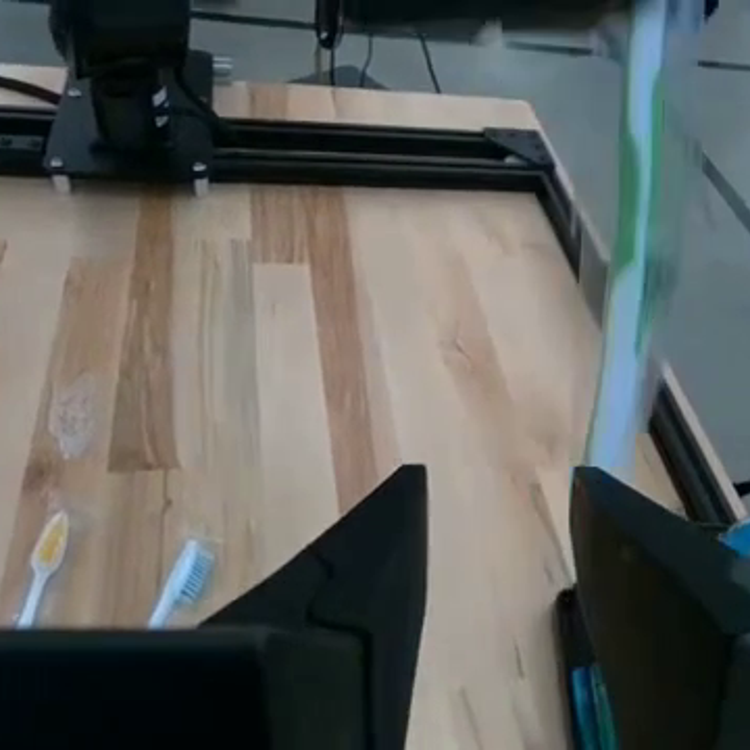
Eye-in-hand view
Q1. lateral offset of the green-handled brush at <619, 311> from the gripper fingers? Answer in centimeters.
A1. 2.9 cm right

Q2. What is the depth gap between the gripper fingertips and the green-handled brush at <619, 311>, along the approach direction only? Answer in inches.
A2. ~1.8 in

